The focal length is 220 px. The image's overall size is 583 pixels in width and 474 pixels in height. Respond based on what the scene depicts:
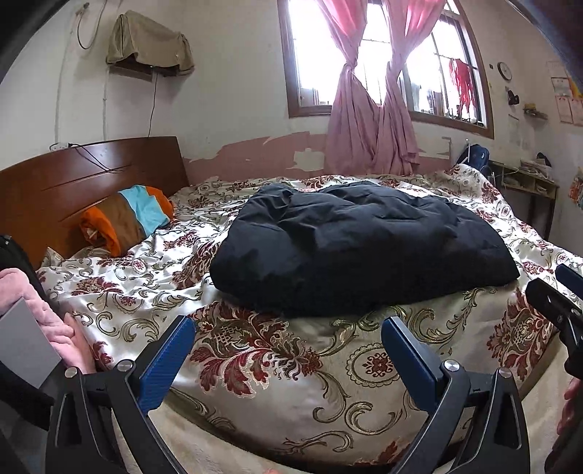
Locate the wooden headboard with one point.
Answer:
(73, 186)

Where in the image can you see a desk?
[525,190]

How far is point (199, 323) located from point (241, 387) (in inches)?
3.74

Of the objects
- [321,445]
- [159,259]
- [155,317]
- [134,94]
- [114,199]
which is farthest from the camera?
[134,94]

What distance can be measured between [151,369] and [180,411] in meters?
0.201

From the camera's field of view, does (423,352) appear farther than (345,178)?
No

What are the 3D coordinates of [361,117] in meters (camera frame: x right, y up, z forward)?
(0.497, 0.915, 1.264)

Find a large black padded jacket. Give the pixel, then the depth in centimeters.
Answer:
(361, 252), 27.5 centimeters

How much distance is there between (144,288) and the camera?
43.3 cm

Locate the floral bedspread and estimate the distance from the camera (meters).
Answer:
(277,350), 0.253 meters

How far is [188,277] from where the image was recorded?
0.461m

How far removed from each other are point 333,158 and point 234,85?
964mm

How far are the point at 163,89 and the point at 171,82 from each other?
15.0cm

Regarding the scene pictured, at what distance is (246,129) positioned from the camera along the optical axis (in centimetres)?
147.0

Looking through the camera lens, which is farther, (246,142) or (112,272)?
(246,142)

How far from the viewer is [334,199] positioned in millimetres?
373

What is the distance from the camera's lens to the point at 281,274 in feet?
0.908

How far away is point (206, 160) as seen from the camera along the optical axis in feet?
5.242

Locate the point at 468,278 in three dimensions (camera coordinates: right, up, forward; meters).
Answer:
(0.272, -0.038, 0.256)

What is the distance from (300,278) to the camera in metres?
0.277

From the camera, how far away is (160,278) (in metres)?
0.524
